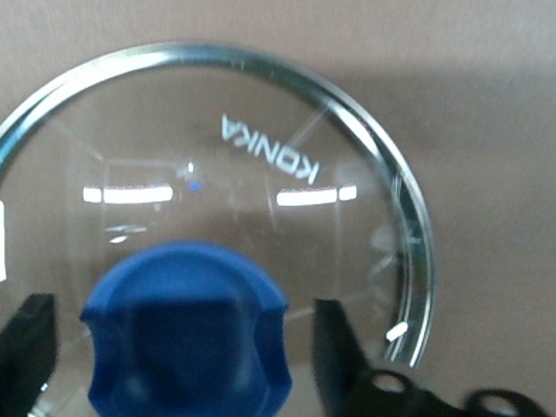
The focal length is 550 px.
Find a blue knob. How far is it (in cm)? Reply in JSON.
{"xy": [183, 318], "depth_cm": 14.3}
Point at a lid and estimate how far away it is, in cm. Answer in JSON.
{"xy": [224, 148], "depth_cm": 19.4}
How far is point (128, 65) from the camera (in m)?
0.190
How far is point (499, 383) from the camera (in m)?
0.206
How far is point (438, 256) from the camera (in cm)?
20.0
